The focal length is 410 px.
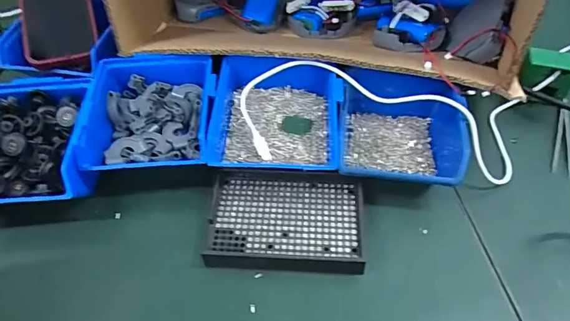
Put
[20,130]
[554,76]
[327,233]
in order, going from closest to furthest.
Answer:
[327,233], [20,130], [554,76]

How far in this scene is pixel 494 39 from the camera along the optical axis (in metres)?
0.409

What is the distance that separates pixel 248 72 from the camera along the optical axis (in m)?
0.444

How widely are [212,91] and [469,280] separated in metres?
0.282

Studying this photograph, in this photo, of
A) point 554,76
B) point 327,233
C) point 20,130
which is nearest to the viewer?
point 327,233

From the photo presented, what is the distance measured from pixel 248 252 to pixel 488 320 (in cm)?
19.5

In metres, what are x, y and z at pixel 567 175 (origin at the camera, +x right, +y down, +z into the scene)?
(0.279, 0.015, 0.403)

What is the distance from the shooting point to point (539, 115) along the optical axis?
1.482 feet

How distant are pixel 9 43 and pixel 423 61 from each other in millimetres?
456

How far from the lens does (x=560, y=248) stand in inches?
14.13

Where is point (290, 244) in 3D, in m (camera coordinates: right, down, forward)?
(0.005, 0.072, 0.348)

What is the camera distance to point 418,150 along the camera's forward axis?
40.8 centimetres

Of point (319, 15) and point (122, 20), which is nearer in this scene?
point (122, 20)

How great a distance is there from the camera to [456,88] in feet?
1.283

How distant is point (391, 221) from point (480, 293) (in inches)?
3.49

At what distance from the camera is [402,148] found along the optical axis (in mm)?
411

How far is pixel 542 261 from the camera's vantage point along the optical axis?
0.351 m

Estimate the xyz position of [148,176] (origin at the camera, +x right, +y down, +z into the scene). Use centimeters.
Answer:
(-13.0, 1.5, 38.6)

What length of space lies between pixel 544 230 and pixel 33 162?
48.0 centimetres

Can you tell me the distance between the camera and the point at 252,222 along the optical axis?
0.362 meters

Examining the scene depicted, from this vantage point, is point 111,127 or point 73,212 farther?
point 111,127

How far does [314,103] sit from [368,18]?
15.4cm
